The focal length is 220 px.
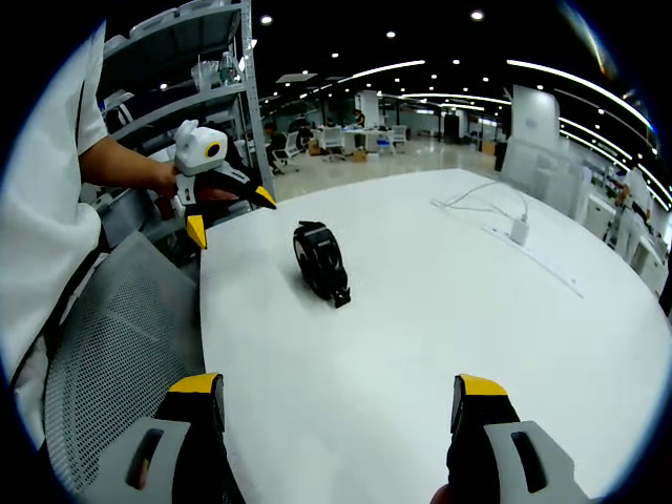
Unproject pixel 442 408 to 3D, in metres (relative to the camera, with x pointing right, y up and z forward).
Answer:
(0.096, -0.132, 0.159)

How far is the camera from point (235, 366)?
0.215 meters

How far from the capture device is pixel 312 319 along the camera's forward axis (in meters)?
0.269

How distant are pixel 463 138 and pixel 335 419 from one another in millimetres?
6496

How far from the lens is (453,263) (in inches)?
12.54

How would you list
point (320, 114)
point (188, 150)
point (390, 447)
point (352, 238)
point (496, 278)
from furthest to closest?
1. point (320, 114)
2. point (352, 238)
3. point (496, 278)
4. point (188, 150)
5. point (390, 447)

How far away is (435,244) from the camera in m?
0.364

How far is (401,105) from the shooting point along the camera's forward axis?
4.650m

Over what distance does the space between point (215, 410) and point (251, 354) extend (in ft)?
0.563

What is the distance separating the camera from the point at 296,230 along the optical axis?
0.304m

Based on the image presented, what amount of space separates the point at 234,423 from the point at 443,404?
20.0 centimetres

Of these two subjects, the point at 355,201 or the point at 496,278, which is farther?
the point at 355,201

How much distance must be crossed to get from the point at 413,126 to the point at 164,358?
648.3 cm

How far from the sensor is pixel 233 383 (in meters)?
0.195

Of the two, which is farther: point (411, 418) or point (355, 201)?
point (355, 201)

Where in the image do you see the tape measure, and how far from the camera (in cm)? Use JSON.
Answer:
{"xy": [320, 263], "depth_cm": 27.7}

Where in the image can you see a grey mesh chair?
(127,326)

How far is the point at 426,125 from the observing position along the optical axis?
15.672 feet

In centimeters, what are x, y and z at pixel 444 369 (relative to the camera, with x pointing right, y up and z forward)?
(10.7, -10.4, 19.1)
